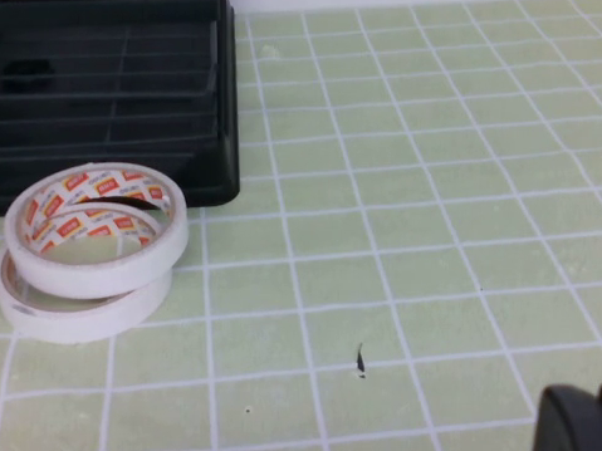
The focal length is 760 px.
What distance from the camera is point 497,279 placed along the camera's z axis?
437 millimetres

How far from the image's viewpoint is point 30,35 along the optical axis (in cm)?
59.3

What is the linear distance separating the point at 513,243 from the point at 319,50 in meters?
0.255

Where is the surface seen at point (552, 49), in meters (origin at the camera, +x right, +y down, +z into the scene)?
(0.209, -0.147, 0.647)

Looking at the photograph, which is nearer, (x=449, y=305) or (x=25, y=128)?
(x=449, y=305)

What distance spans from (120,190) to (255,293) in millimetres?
103

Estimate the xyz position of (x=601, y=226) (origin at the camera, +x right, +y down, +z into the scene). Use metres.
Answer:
(0.185, 0.001, 0.476)

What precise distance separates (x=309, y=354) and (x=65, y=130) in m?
0.222

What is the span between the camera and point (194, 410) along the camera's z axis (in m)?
0.359

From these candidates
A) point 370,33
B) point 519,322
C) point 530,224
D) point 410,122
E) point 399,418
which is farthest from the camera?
point 370,33

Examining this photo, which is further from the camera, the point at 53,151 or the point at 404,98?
the point at 404,98

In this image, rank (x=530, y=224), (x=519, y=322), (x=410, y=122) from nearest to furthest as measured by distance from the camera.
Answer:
1. (x=519, y=322)
2. (x=530, y=224)
3. (x=410, y=122)

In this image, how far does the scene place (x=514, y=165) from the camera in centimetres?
52.0

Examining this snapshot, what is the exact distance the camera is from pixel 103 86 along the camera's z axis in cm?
54.2

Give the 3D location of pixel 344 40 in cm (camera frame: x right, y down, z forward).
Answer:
(3.7, -15.5, 64.3)

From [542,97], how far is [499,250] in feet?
0.612

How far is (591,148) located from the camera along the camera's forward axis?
54.0 centimetres

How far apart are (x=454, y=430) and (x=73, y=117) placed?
1.011 feet

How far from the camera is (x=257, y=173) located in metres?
0.501

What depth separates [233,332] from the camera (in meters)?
0.396

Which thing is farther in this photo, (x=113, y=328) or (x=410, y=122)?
(x=410, y=122)

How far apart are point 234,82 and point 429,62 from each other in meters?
0.163

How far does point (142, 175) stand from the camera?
43.9 centimetres
